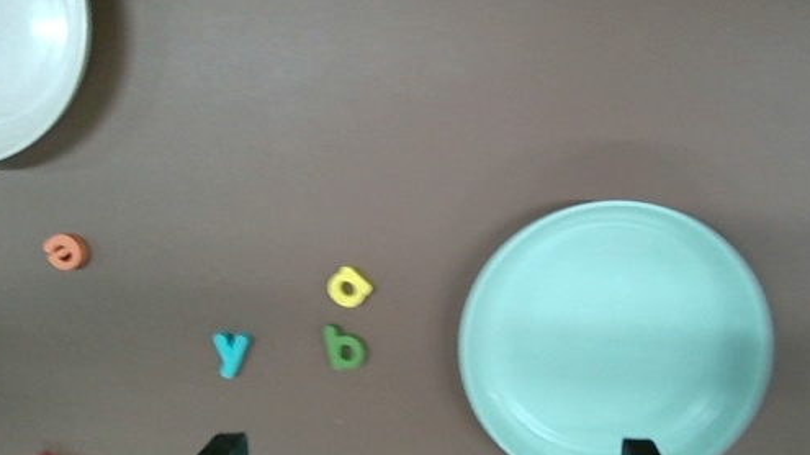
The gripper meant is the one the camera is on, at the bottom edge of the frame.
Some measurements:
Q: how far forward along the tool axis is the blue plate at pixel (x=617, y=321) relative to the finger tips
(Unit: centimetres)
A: about 26.0 cm
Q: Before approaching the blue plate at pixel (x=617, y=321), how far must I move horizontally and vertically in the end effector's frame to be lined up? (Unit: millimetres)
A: 105 mm right / 38 mm down
